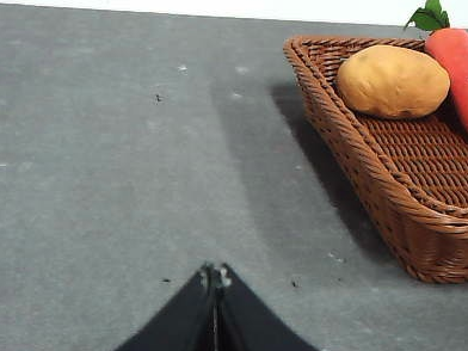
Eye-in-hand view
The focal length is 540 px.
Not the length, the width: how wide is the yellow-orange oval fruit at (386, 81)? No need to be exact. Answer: Around 6 cm across.
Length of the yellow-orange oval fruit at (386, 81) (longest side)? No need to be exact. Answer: I'd guess 9 cm.
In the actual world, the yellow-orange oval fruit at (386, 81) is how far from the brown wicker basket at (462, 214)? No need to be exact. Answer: approx 21 cm
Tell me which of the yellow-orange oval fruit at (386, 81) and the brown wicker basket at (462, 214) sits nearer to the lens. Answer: The brown wicker basket.
